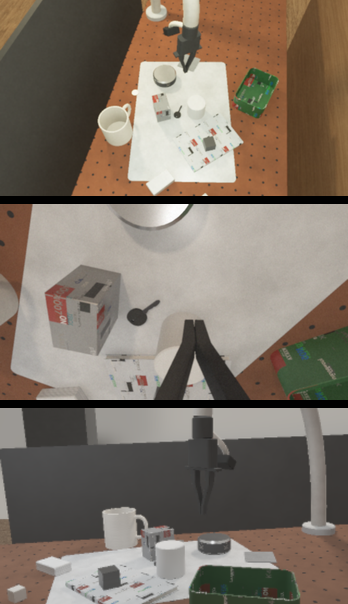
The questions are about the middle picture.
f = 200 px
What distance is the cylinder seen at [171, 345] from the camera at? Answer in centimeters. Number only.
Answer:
20.4
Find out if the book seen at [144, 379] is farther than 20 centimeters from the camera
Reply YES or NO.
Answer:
YES
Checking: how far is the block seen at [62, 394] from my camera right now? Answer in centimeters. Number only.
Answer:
34.6
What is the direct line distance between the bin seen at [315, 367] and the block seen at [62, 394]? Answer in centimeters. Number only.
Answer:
38.4
